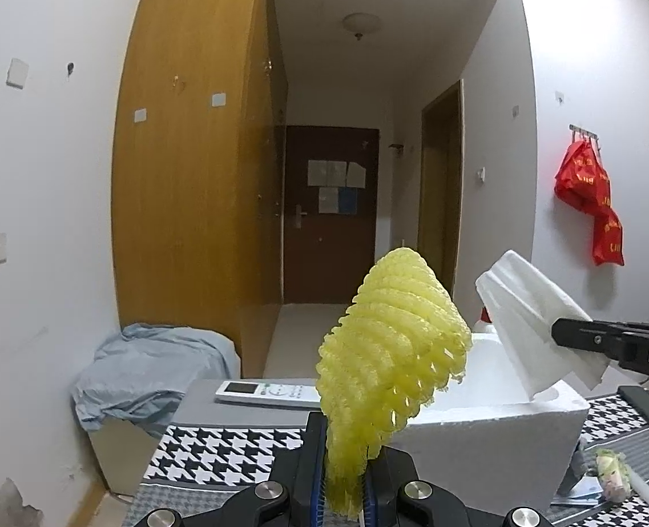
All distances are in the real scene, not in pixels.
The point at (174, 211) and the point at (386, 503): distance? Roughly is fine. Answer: Straight line: 150cm.
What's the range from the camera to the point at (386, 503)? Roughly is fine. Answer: The camera is 6cm from the point at (386, 503).
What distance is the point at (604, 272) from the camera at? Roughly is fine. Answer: 141cm, roughly.
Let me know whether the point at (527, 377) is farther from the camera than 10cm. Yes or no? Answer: Yes
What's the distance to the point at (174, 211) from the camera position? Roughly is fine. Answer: I'd estimate 139cm.
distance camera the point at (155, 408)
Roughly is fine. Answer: Close to 95cm.
